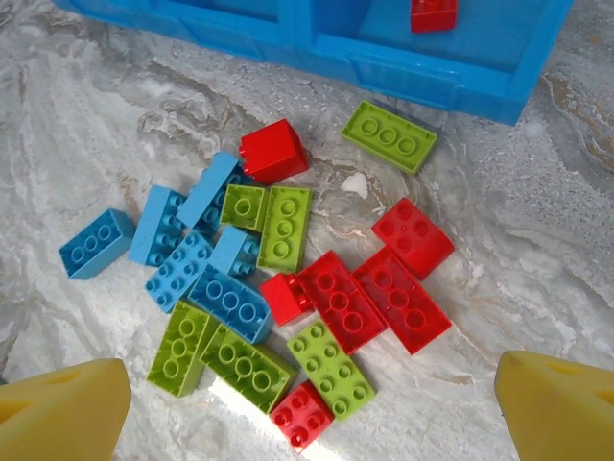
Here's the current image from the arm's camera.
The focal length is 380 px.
Q: Robot self-check: advance 20 centimetres in gripper direction; still short of the lime green brick near (252, 369)?
A: no
Q: how far to the blue container near (493, 36) from the fingertips
(Unit: centimeters)
A: 28.7 centimetres
Q: If you want to line up with the lime green brick near (252, 369), is it a left or a right move?
A: left
